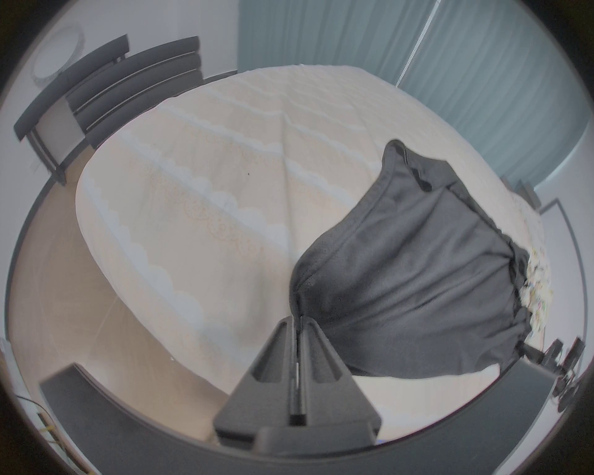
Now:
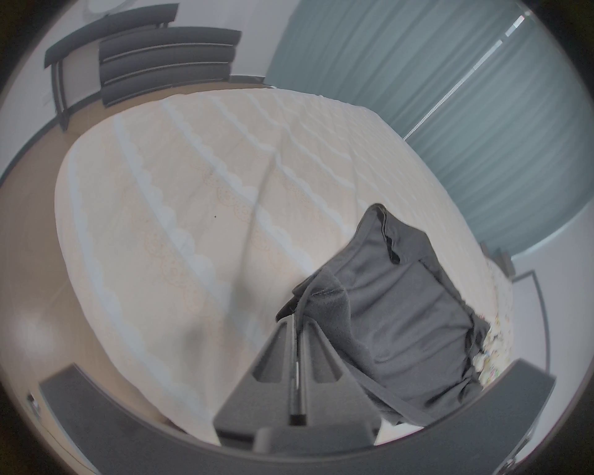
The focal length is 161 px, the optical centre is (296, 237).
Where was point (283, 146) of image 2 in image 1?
[287, 109]
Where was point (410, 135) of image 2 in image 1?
[401, 81]
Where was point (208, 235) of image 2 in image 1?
[247, 189]
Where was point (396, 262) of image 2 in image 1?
[428, 189]
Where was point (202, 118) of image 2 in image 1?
[203, 106]
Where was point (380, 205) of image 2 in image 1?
[397, 141]
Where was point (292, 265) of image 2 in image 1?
[334, 200]
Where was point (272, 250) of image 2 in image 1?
[311, 190]
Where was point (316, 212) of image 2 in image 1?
[339, 154]
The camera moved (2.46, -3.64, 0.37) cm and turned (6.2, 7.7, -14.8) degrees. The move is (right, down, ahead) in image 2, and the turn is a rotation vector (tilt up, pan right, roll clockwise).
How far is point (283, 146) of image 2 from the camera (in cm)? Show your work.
Same point in image 1: (287, 109)
Lens distortion: too large to triangulate
Depth by eye ≈ 22.0 cm
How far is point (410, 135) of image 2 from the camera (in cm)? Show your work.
Same point in image 1: (401, 81)
Lens distortion: too large to triangulate
Depth by eye ≈ 102.8 cm
